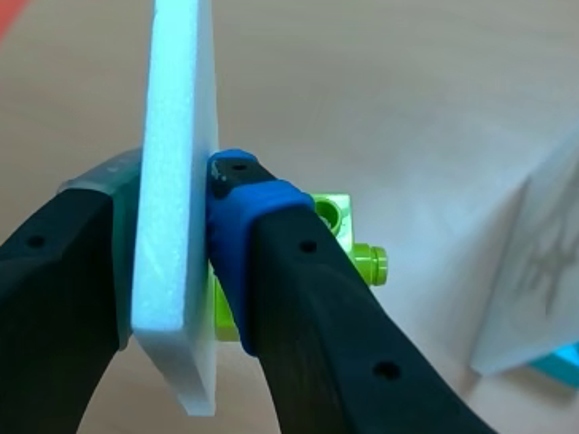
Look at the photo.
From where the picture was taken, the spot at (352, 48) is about 0.282 m away.
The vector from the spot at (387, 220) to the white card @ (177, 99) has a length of 0.167 m.
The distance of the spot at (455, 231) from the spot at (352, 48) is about 0.096 m.
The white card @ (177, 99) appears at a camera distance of 0.094 m.
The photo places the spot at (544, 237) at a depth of 0.208 m.
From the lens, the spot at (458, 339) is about 0.234 m away.
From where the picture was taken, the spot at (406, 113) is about 0.271 m away.
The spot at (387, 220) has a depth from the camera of 0.250 m.
